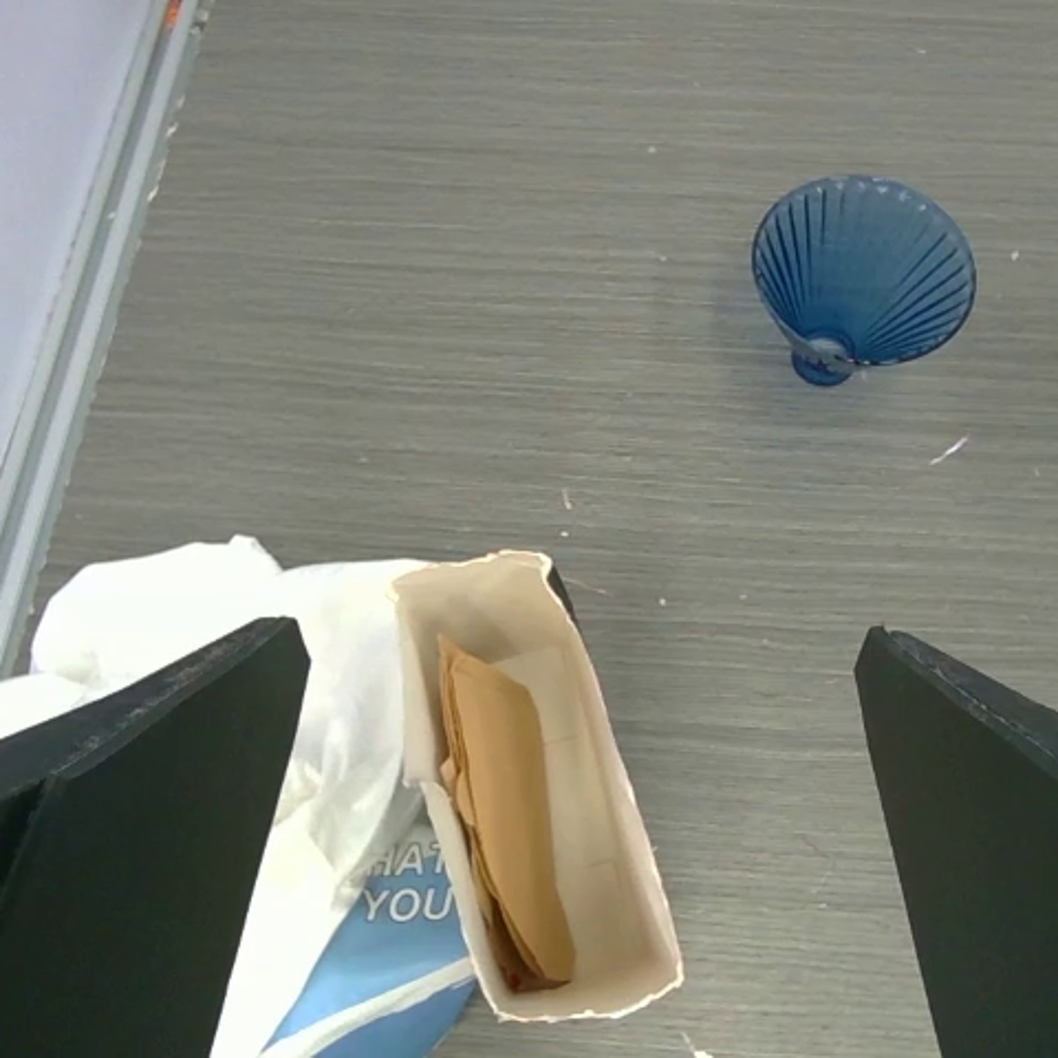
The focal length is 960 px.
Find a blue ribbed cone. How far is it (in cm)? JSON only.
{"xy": [860, 247], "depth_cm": 43.5}
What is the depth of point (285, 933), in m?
0.326
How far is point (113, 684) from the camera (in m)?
0.387
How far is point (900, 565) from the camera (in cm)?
43.9
